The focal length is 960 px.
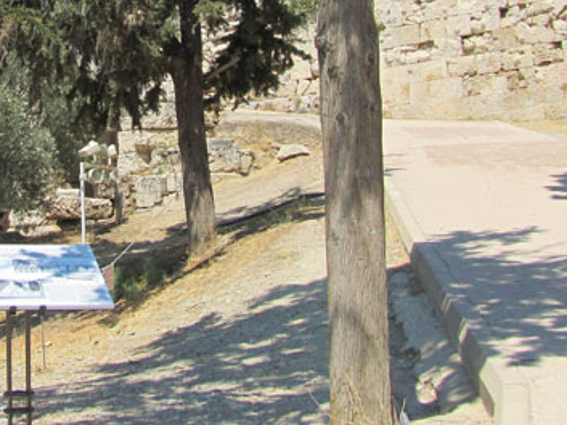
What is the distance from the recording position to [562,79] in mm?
18492

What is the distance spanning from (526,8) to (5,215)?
1078cm

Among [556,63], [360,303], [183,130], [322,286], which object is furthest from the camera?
[556,63]

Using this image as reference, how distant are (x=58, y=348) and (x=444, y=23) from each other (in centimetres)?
1284

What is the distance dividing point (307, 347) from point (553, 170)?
257 inches

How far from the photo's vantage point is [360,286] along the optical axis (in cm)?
519

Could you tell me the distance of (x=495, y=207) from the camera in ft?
35.8

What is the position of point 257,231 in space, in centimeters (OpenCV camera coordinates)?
(-33, 24, 1214)

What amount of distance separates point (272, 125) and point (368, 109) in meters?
13.7

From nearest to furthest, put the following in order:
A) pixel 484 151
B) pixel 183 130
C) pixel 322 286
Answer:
pixel 322 286 < pixel 183 130 < pixel 484 151

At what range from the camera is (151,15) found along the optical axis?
1086cm

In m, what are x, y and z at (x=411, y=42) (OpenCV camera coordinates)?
(2.75, -3.65, 20.52)

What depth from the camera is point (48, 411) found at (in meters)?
7.30

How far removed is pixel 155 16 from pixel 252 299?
12.0 feet

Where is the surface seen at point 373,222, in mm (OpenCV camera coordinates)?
(481, 51, 5171)

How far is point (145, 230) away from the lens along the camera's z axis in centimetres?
1568

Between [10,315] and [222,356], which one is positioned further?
[222,356]

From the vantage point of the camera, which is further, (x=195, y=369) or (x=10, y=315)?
(x=195, y=369)

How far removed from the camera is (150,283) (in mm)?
11498

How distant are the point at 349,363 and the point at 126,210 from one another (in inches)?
494

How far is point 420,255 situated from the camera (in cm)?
864

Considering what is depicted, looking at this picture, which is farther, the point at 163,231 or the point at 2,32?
the point at 163,231

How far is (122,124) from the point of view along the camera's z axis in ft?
63.9
